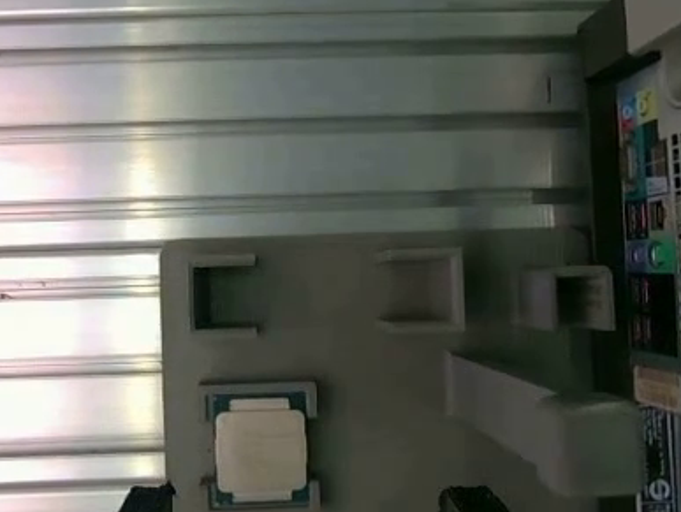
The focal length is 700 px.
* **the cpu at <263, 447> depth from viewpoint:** 33 cm
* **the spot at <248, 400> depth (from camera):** 33 cm
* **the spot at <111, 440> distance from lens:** 34 cm
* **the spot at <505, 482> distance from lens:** 36 cm
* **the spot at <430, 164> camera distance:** 36 cm
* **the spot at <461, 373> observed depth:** 34 cm
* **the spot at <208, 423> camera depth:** 34 cm
